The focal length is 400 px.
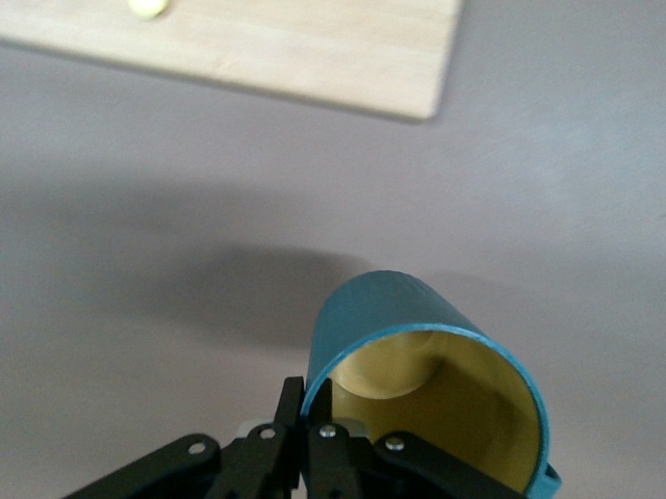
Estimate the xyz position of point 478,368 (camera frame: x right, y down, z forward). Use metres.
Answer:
(0.065, 0.053, 0.182)

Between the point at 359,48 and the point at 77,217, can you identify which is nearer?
the point at 359,48

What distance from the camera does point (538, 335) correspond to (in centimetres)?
31.0

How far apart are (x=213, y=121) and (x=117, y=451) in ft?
0.97

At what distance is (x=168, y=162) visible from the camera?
0.30m

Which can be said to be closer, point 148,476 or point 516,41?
point 148,476

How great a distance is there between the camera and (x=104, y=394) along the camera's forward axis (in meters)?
0.34

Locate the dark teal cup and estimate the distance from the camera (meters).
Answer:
(407, 323), 0.127 meters

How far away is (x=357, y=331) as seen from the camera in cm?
13.4

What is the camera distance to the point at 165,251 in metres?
0.31

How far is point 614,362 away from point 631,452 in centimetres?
8.2

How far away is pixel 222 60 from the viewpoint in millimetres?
264

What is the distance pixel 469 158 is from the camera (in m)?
0.29

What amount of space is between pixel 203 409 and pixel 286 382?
222 mm

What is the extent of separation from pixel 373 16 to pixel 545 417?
24.1 centimetres

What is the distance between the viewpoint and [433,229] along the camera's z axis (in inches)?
11.73

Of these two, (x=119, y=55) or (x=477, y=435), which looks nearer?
(x=477, y=435)

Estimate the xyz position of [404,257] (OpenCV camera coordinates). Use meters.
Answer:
(0.052, 0.005, 0.304)
